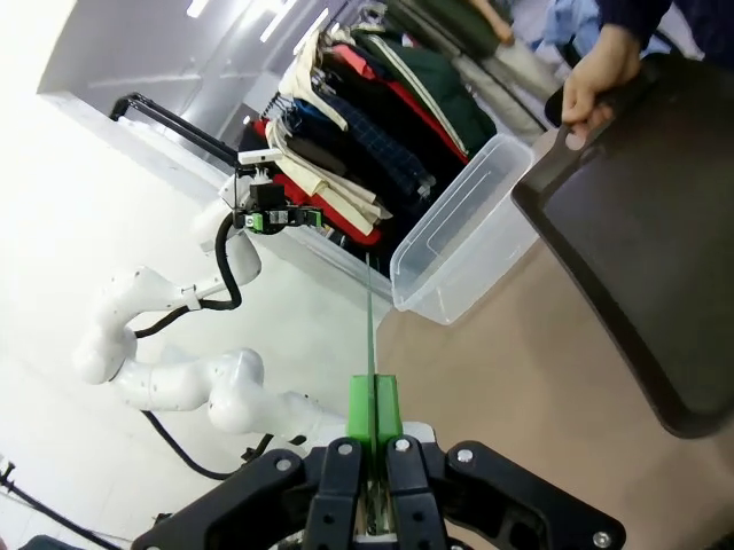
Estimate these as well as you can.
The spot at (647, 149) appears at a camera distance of 0.4 m.
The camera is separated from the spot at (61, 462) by 2.0 m.
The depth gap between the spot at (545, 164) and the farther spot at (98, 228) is 1.3 m.
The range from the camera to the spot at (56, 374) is 2.2 m.
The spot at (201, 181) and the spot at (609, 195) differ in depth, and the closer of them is the spot at (609, 195).
